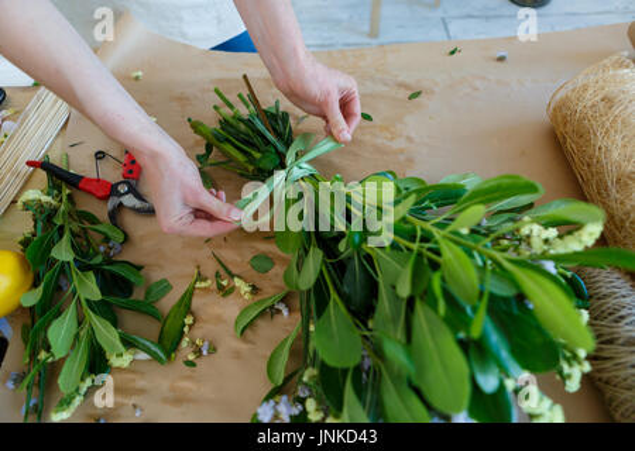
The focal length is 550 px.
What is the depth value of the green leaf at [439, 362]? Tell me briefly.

The z-distance from the camera to the green leaf at [439, 362] is 493 mm.

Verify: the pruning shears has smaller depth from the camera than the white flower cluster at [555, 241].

No

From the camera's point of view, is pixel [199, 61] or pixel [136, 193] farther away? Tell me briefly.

Seen from the camera, of pixel [136, 193] and pixel [199, 61] the further one is pixel [199, 61].

